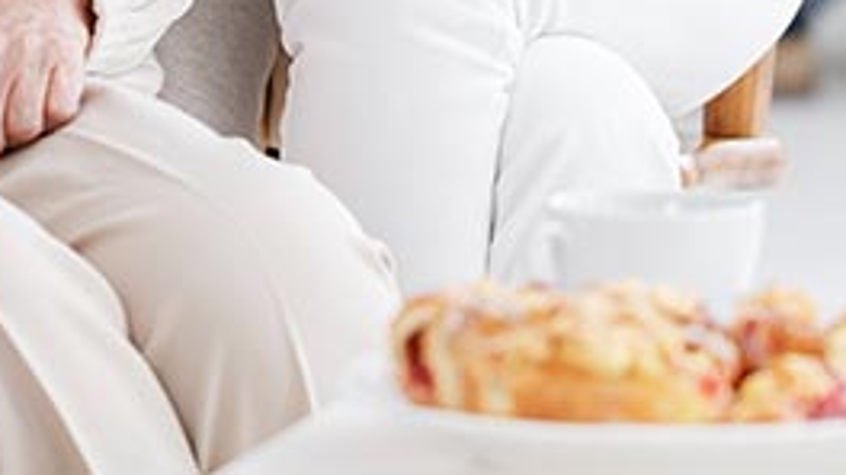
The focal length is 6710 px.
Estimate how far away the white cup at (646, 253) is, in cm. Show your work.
Edge pixels: (547, 242), (763, 257)
Physical size ≈ 8.4 cm
Size in pixels = √((763 - 547)² + (257 - 242)²) = 217 px
Depth = focal length × physical size / size in pixels = 6710 × 8.4 / 217 = 259.7 cm
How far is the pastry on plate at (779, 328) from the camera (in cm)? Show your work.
Edge pixels: (732, 328), (823, 328)
Physical size ≈ 3.5 cm
Size in pixels = 823 - 732 = 91 px
Depth = focal length × physical size / size in pixels = 6710 × 3.5 / 91 = 258.1 cm
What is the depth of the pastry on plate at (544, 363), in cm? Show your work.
Edge pixels: (394, 355), (737, 355)
Physical size ≈ 12.9 cm
Size in pixels = 737 - 394 = 343 px
Depth = focal length × physical size / size in pixels = 6710 × 12.9 / 343 = 252.4 cm
